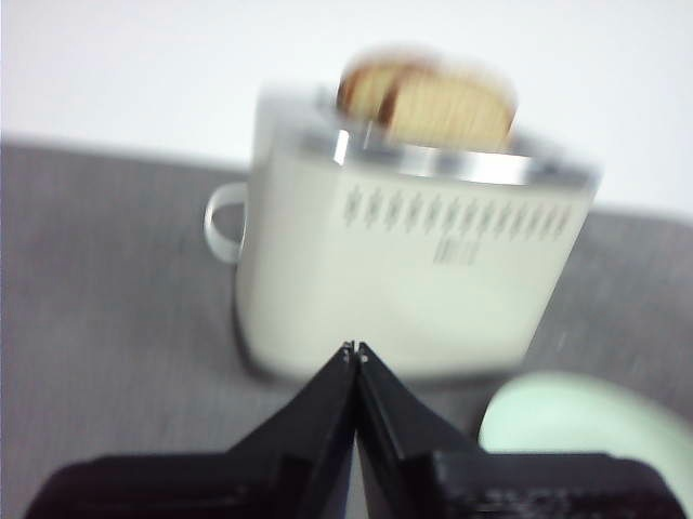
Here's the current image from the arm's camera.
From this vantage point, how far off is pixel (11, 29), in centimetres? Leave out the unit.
62.5

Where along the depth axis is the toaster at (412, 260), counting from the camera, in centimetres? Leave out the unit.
32.5

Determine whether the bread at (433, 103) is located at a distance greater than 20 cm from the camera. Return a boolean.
True

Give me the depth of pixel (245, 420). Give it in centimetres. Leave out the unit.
33.5

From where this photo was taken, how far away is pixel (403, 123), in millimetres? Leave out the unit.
327

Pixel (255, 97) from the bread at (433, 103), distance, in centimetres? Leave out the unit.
48.9

